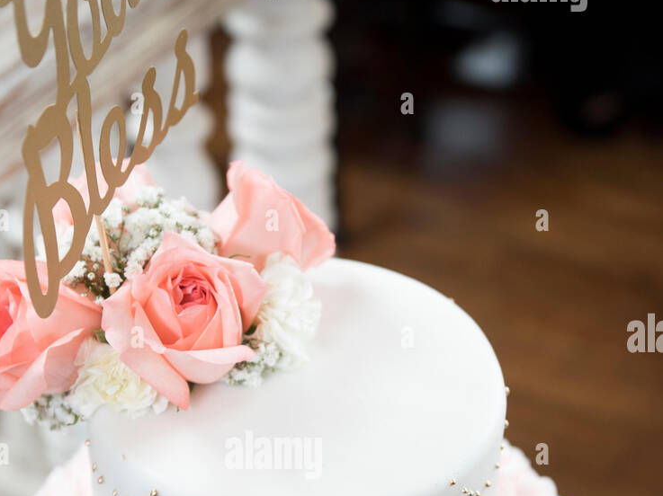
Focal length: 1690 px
depth of the white carnation at (287, 312)
Measure in millimetres. Tell me briefly.
Along the camera's viewing axis, the white carnation at (287, 312) is 631 mm out.
